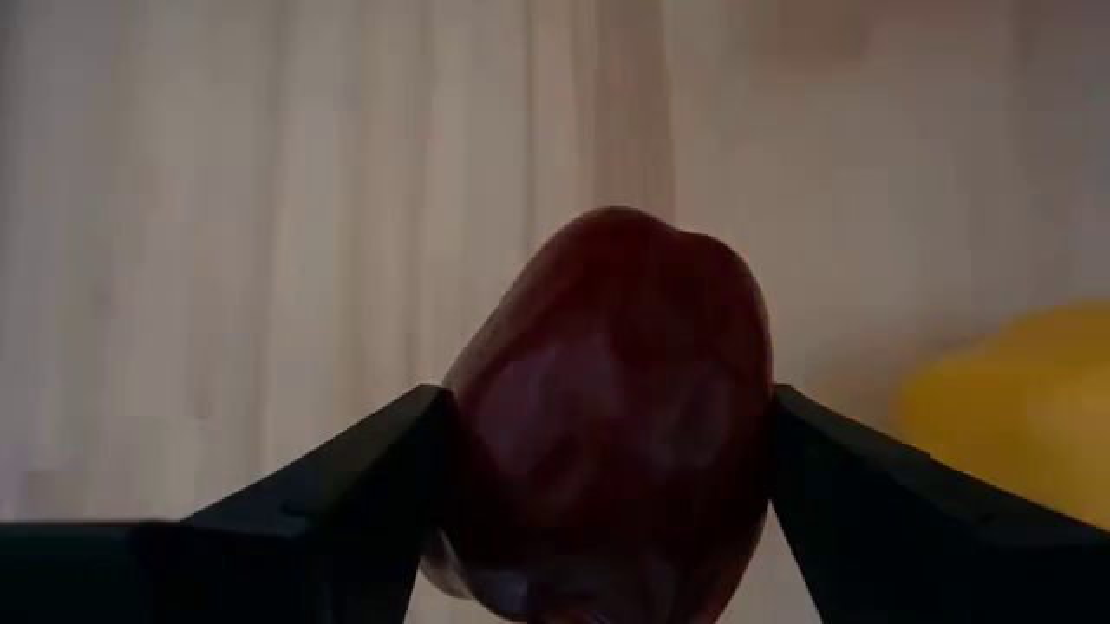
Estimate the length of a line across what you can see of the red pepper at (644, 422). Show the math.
Real span ≈ 5.1 cm
Edge pixels: (456, 401), (766, 436)
Apparent span = √((766 − 456)² + (436 − 401)²) = 312 px
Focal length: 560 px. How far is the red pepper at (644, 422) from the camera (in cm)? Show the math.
Depth = focal length × real span ÷ apparent span = 560 × 5.1 ÷ 312 = 9.2 cm
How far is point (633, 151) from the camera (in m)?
0.186
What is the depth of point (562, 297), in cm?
9.0
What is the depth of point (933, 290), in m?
0.174
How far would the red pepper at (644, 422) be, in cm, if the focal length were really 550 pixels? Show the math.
Depth = focal length × real span ÷ apparent span = 550 × 5.1 ÷ 312 = 9.0 cm
